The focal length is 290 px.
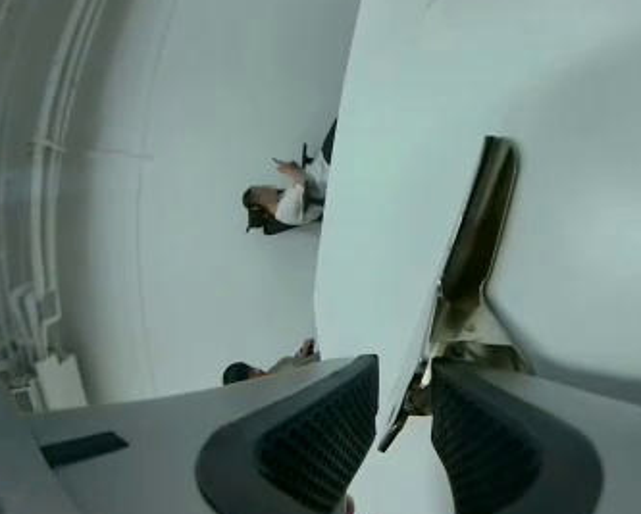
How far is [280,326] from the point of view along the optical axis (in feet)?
8.78

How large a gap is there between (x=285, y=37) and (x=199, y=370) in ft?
10.20

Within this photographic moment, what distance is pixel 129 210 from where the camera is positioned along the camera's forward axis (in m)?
2.40

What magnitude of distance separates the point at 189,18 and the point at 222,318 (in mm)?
2719

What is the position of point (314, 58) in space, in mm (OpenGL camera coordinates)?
(-139, 1813, -2366)

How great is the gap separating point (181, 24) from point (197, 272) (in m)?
2.24

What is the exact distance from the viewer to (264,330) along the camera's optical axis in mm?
2666

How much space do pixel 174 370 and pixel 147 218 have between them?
1.34 metres

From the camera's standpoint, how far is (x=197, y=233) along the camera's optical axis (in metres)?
2.49

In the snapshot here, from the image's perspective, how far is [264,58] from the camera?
231.8 centimetres

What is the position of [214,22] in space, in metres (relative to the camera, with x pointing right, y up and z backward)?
(-1.108, 2.072, -2.209)

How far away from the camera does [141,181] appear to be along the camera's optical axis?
238.0 cm

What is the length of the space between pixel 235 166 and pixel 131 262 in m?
1.22

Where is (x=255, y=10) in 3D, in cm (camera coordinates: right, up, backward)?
(-75.5, 224.1, -222.2)

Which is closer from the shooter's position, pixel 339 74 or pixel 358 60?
pixel 358 60

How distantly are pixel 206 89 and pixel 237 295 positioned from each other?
1790mm

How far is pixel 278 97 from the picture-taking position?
2.39 metres

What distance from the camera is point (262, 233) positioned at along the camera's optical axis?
2.55 metres

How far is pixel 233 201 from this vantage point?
2487mm

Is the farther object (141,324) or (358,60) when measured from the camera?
(141,324)
